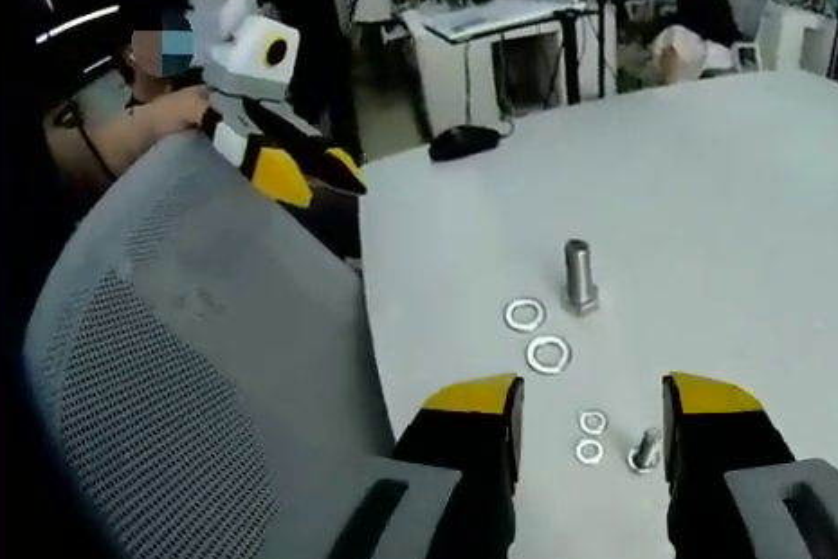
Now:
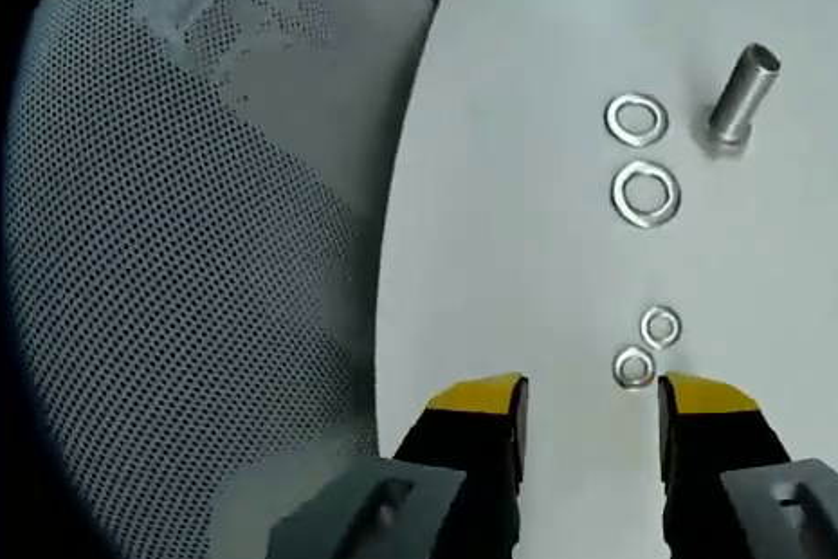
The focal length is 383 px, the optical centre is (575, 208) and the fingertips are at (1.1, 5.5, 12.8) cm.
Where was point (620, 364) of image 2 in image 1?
[580, 452]
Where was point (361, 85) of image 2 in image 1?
[332, 346]
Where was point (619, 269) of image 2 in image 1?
[552, 401]
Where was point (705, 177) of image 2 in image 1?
[582, 330]
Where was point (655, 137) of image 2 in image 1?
[541, 320]
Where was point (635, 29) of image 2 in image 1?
[501, 255]
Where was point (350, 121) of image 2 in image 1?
[333, 373]
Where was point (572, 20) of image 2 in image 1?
[458, 264]
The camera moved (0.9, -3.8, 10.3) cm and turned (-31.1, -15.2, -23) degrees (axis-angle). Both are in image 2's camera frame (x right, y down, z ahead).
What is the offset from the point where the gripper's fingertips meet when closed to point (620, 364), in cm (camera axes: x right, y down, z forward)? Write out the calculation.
In image 1: (580, 452)
Lens distortion: too large to triangulate
Depth by eye: about 15.9 cm
Right of the camera: about 2.0 cm
Down from the camera: about 6.9 cm
From the fingertips = (right, down, depth) - fingertips = (2.0, 6.9, 15.9) - (1.1, 5.5, 12.8) = (0.9, 1.4, 3.1) cm
Between the fingers? no
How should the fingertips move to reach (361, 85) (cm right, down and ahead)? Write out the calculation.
In image 1: (332, 346)
Lens distortion: too large to triangulate
Depth by eye: about 21.0 cm
Right of the camera: about -13.8 cm
Down from the camera: about -8.0 cm
From the fingertips = (right, down, depth) - fingertips = (-13.8, -8.0, 21.0) - (1.1, 5.5, 12.8) = (-14.9, -13.5, 8.2) cm
Between the fingers? no
